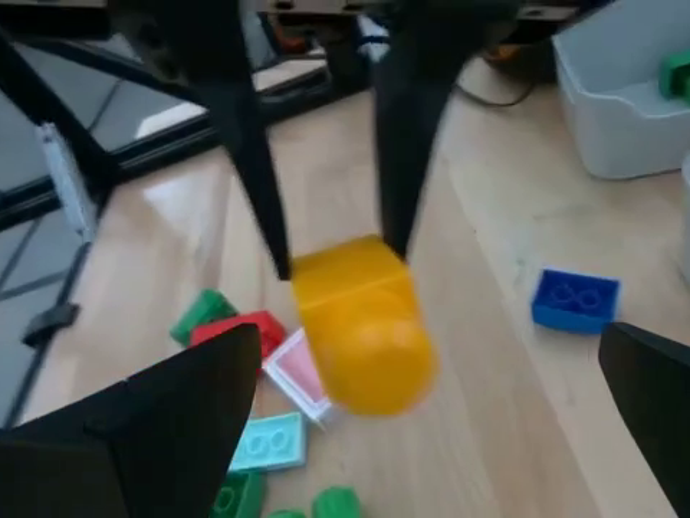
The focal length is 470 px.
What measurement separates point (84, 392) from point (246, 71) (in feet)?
1.283

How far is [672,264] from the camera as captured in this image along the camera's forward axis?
0.288 meters

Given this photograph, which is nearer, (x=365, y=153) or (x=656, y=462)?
(x=656, y=462)

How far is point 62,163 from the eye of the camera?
1.926ft

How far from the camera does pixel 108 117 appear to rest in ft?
10.155

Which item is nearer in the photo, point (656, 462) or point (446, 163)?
point (656, 462)

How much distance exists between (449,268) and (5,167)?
141.08 inches

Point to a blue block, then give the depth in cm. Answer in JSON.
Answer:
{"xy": [577, 301], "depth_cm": 27.5}

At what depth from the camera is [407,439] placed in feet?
0.922

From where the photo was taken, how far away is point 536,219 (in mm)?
355

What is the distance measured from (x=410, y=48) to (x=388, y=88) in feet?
0.063

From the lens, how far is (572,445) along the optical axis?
0.798 ft

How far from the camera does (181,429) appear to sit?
0.249 ft

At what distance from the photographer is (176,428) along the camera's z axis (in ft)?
0.245

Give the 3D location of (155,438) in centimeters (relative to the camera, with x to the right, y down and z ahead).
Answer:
(-2.7, 2.6, 6.9)

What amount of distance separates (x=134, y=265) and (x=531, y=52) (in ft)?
1.524

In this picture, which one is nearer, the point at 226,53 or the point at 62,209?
the point at 226,53

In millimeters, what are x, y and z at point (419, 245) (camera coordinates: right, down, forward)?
(62, -11, 383)
